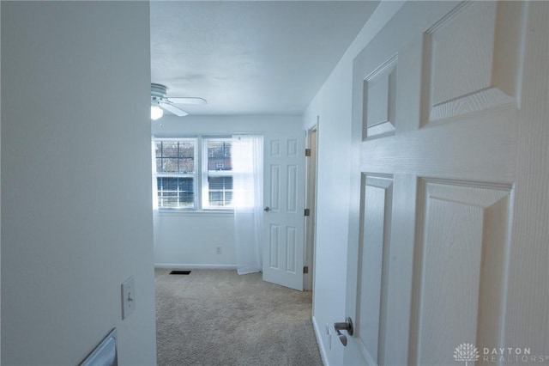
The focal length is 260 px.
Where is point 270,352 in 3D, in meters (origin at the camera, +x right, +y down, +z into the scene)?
(-0.03, 1.49, 2.29)

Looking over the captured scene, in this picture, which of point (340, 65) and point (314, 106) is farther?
point (314, 106)

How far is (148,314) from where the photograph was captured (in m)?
1.05

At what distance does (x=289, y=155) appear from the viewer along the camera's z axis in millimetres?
3475

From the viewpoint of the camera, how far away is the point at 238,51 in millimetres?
1622

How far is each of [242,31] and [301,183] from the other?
7.42ft

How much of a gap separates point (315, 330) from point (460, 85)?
265cm

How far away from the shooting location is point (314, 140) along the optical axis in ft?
11.7

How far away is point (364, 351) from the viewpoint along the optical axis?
33.4 inches

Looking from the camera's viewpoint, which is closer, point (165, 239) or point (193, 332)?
point (193, 332)

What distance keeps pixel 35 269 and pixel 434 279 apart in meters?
0.84

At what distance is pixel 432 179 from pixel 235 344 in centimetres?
244

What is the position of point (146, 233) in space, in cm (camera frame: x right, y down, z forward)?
(-50, 20, 102)

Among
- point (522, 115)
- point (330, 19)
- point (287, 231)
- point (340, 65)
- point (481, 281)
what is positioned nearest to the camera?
point (522, 115)

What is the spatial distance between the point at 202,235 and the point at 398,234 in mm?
3763

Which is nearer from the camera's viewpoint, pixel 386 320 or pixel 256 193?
pixel 386 320

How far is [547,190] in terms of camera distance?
34 centimetres

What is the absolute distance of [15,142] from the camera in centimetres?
50

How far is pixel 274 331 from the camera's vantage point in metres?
2.58

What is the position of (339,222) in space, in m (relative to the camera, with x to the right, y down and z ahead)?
(0.44, 0.27, 1.75)

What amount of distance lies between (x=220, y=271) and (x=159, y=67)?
307 centimetres

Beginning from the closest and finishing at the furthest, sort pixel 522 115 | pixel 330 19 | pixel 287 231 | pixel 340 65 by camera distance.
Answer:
pixel 522 115 < pixel 330 19 < pixel 340 65 < pixel 287 231

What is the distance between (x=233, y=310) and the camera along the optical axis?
2941mm
